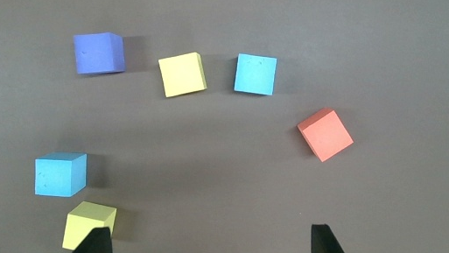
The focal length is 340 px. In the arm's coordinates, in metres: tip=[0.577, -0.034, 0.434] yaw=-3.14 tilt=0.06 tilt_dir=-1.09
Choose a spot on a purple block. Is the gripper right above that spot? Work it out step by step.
Purple block: pixel (98, 52)
Going straight down, the gripper lands at: (232, 125)
Gap right in the picture ≈ -0.207 m
Gap up in the picture ≈ 0.125 m
Picture right, in the arm's axes = (cos(yaw), sin(yaw)) = (cos(-3.14), sin(-3.14)) = (-1.000, -0.002)
Picture up, in the arm's axes = (-sin(yaw), cos(yaw)) = (0.002, -1.000)
Move = gap right × picture right + gap up × picture up = -0.207 × (-1.000, -0.002) + 0.125 × (0.002, -1.000) = (0.207, -0.125) m
New position = tip + move = (0.577, -0.034) + (0.207, -0.125) = (0.784, -0.159) m
Distance to move = √(0.207² + (-0.125)²) = 0.242 m
Lined up (within 0.02 m)? 0.242 ≥ 0.02, so no
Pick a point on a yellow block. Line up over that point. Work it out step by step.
Yellow block: pixel (182, 71)
Going straight down, the gripper lands at: (232, 125)
Gap right in the picture ≈ -0.076 m
Gap up in the picture ≈ 0.094 m
Picture right, in the arm's axes = (cos(yaw), sin(yaw)) = (cos(-3.14), sin(-3.14)) = (-1.000, -0.002)
Picture up, in the arm's axes = (-sin(yaw), cos(yaw)) = (0.002, -1.000)
Move = gap right × picture right + gap up × picture up = -0.076 × (-1.000, -0.002) + 0.094 × (0.002, -1.000) = (0.076, -0.094) m
New position = tip + move = (0.577, -0.034) + (0.076, -0.094) = (0.653, -0.128) m
Distance to move = √(0.076² + (-0.094)²) = 0.121 m
Lined up to begin with (within 0.02 m)? 0.121 ≥ 0.02, so no
